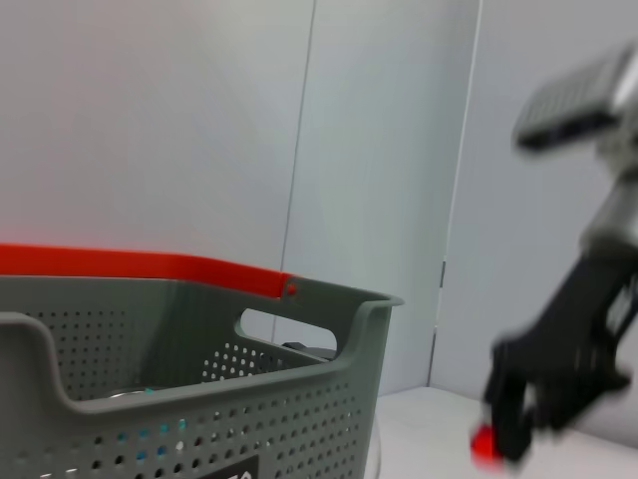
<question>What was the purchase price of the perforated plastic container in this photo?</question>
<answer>The purchase price of the container cannot be determined from the photo.</answer>
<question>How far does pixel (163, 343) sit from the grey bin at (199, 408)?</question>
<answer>29.3 centimeters</answer>
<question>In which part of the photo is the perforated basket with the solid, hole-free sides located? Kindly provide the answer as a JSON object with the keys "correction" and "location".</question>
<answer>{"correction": "The sides of the basket have many small holes.", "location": "lower left"}</answer>
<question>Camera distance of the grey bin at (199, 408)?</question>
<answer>28.4 centimeters</answer>
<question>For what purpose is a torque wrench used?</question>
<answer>A torque wrench is used to tighten a fastener to a specified torque.</answer>
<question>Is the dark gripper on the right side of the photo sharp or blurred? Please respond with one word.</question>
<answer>Blurred</answer>
